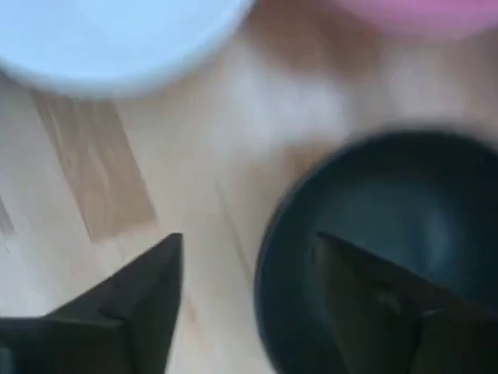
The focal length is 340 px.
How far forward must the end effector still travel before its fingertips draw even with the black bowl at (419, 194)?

about 11.1 centimetres

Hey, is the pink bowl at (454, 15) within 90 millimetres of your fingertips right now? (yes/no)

no

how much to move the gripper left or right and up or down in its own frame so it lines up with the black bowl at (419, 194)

right 12.3 centimetres; down 2.8 centimetres

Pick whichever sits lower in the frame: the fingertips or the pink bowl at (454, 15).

the fingertips

